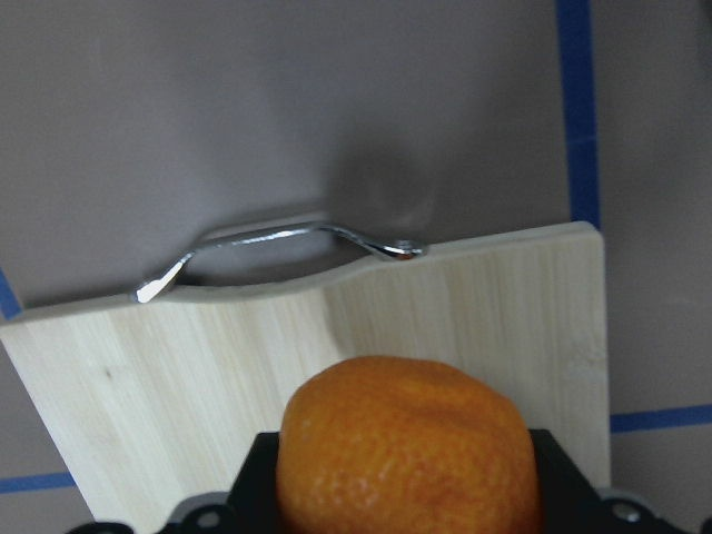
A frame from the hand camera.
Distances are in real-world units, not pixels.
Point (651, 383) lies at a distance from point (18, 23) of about 272 mm.
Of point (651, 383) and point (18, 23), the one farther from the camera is point (651, 383).
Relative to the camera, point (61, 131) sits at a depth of 190 mm.
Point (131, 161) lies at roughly 192 mm from the camera.
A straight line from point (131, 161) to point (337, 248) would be 83 mm long.
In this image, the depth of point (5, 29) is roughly 178 mm.
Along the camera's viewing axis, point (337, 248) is 196 mm out.
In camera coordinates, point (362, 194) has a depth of 189 mm.
